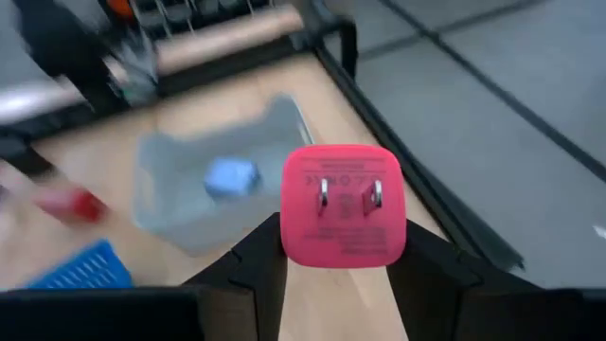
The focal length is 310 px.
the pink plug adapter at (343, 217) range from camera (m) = 0.08
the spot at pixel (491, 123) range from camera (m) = 1.51
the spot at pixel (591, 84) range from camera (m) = 1.59
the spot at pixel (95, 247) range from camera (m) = 0.30
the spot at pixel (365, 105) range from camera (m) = 0.44
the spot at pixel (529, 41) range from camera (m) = 1.86
